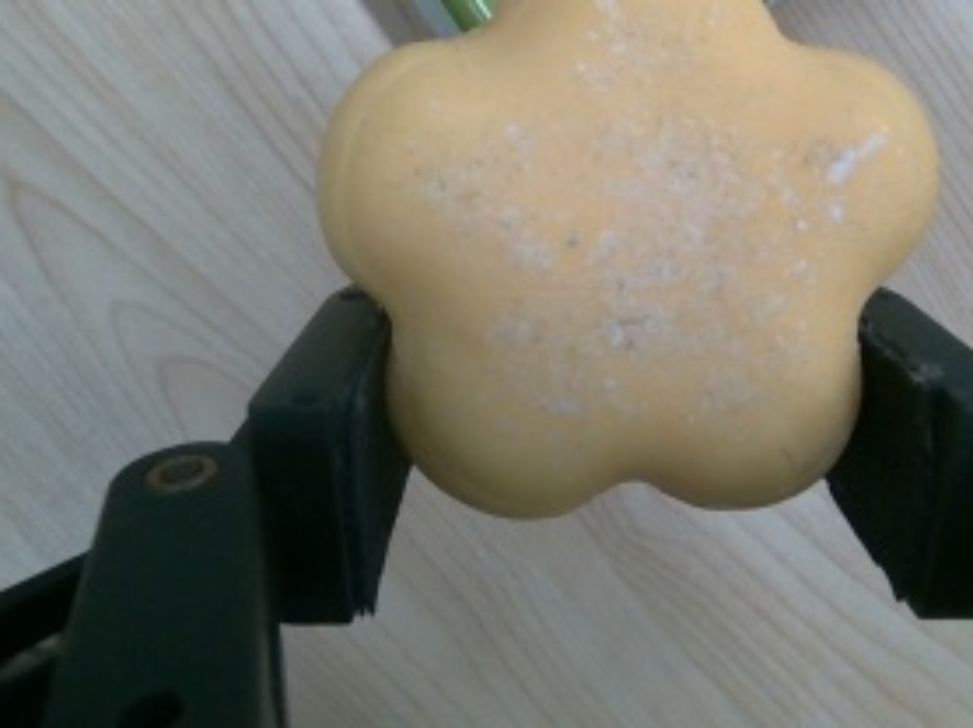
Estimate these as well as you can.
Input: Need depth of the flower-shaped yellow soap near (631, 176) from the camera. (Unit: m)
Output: ~0.070 meters
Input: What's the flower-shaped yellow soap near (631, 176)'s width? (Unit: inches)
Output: ~2.3 inches
